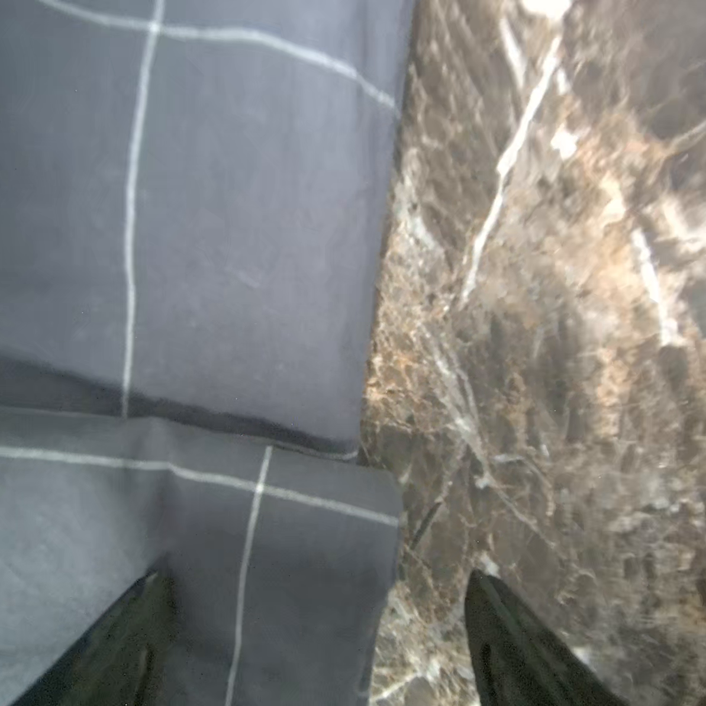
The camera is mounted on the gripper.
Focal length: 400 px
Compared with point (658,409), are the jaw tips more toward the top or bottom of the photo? bottom
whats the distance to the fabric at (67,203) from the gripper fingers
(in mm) 102 mm
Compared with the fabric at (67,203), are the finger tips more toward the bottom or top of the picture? bottom
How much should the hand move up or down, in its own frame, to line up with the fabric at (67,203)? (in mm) up by 78 mm
